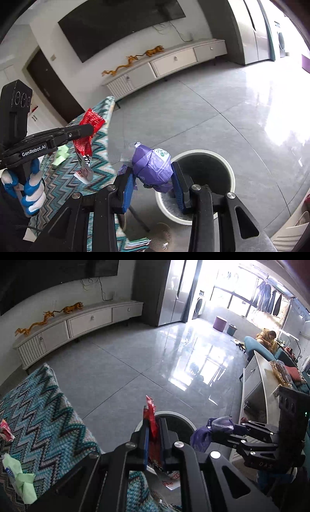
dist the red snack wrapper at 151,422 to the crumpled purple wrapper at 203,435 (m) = 0.10
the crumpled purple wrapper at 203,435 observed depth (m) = 0.15
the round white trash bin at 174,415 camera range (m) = 0.44
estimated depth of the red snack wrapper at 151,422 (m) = 0.10
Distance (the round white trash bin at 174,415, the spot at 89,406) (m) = 0.55
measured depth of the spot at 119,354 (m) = 1.07
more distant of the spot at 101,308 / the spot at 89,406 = spot at 101,308
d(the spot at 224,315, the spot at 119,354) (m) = 3.10
